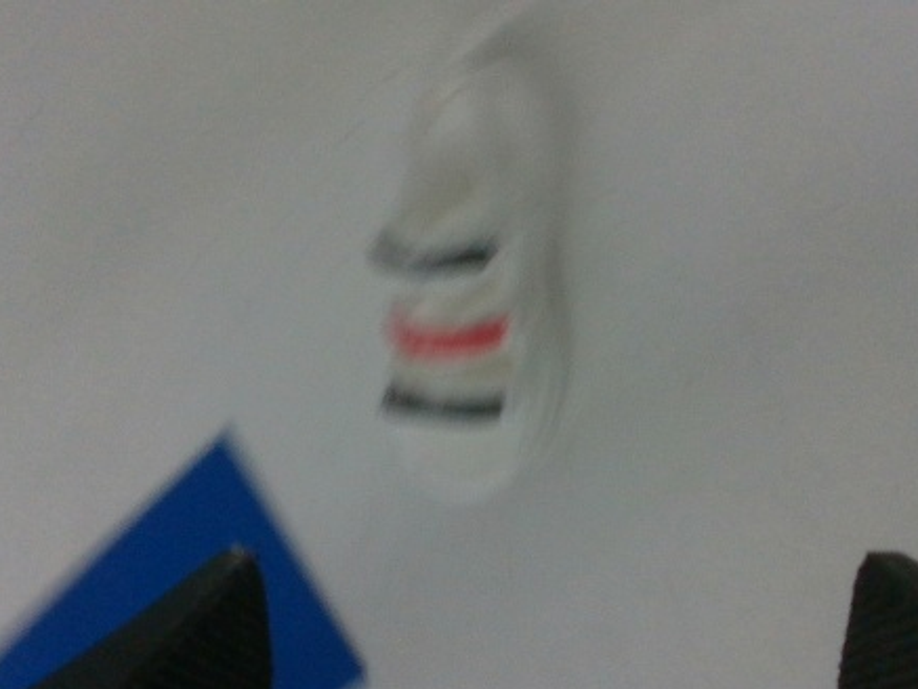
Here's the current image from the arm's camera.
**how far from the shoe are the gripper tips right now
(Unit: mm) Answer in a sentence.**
Measured at the fingertips, my distance to the shoe is 161 millimetres.

